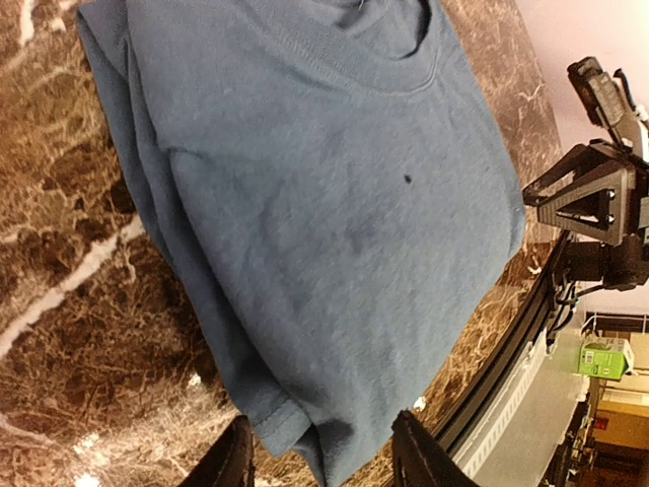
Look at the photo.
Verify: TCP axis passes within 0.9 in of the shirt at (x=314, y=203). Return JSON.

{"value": false}

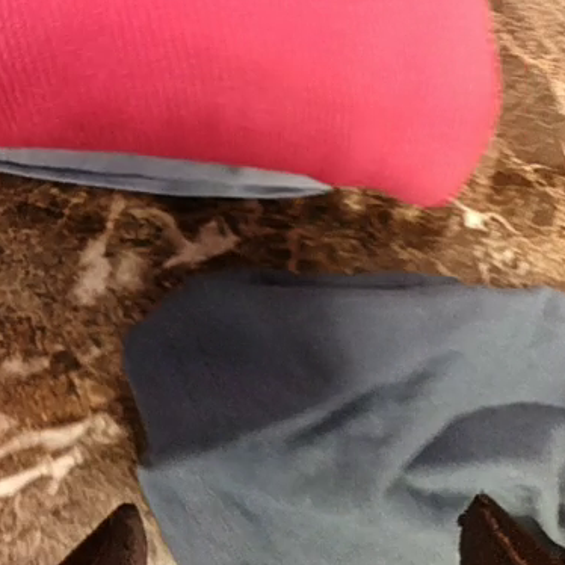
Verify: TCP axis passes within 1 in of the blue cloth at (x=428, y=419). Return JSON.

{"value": false}

